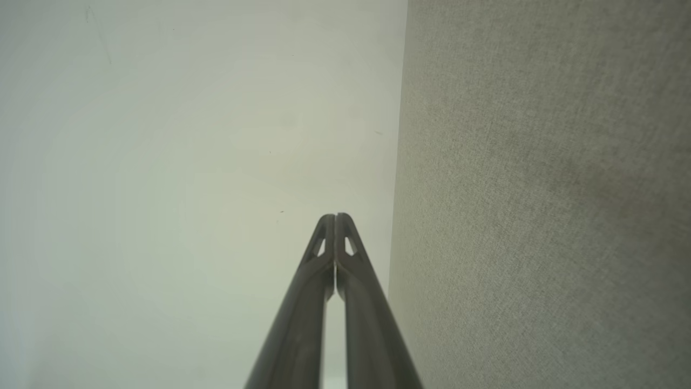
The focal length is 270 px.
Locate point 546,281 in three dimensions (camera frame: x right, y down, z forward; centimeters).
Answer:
(11.4, 3.8, 14.9)

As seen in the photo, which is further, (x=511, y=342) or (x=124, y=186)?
(x=124, y=186)

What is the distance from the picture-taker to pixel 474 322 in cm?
22.3

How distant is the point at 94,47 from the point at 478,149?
525mm

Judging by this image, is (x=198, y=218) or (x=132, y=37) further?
(x=198, y=218)

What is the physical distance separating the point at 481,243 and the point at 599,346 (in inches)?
3.77

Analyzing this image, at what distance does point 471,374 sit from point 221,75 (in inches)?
19.39

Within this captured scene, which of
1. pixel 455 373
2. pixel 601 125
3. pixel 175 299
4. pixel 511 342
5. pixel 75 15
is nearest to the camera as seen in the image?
pixel 601 125

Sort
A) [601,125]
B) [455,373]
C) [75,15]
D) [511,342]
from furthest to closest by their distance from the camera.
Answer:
[75,15] → [455,373] → [511,342] → [601,125]

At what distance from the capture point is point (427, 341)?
332 mm

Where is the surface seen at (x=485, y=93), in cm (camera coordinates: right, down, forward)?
(10.1, -8.8, 19.0)

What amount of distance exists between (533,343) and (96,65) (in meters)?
0.606

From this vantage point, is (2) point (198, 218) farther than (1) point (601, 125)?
Yes

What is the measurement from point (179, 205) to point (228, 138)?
0.495ft

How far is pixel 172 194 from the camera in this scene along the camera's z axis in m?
0.449

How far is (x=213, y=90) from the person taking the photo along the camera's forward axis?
0.400m

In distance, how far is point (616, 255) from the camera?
4.40 inches

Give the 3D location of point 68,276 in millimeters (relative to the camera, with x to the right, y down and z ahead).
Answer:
(-564, 127, 512)

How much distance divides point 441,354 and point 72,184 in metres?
0.629

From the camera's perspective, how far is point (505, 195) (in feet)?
0.580

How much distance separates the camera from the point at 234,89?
406mm

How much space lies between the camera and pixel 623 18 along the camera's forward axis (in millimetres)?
99

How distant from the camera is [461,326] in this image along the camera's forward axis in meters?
0.244
